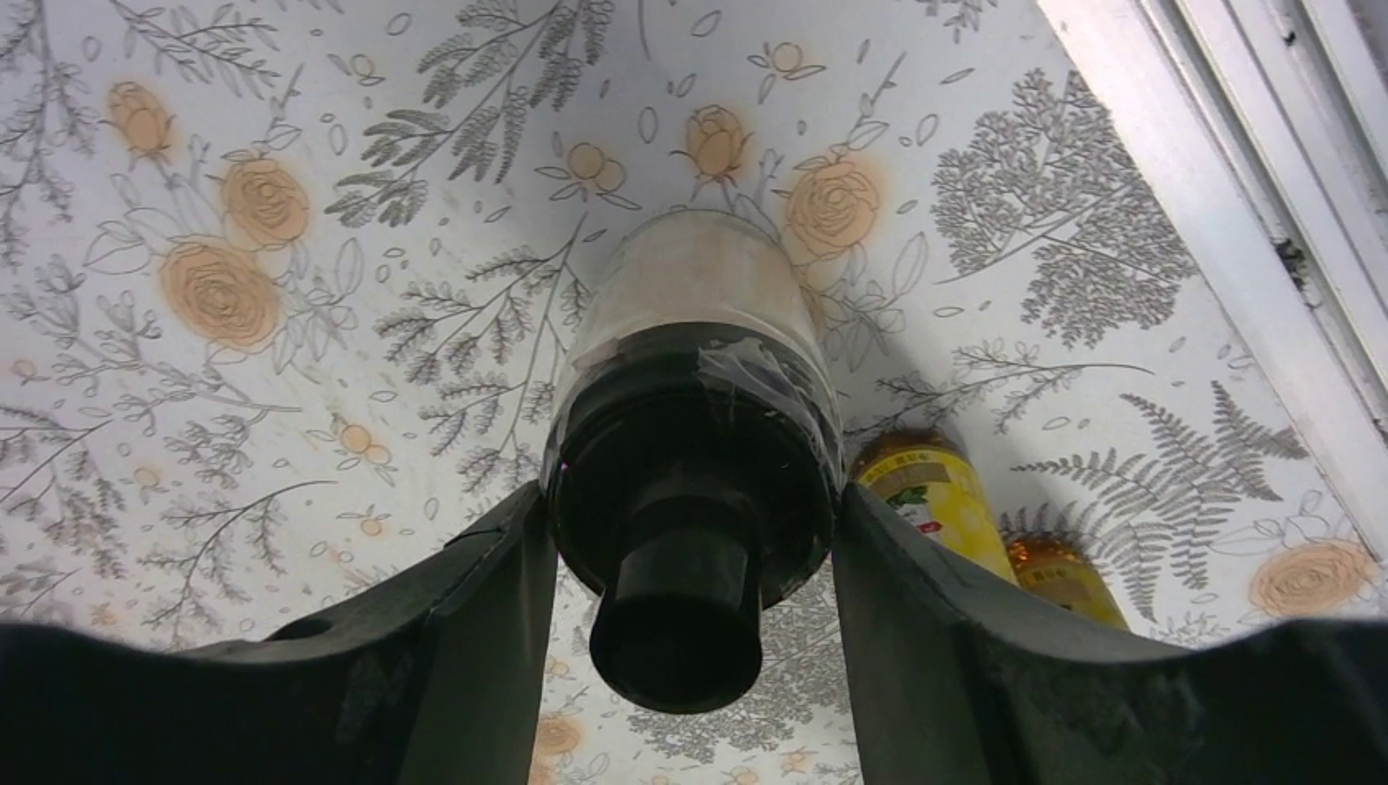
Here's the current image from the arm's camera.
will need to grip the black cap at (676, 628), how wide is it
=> 0.9 inches
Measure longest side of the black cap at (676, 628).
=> 1.3 inches
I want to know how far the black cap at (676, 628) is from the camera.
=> 3.9 inches
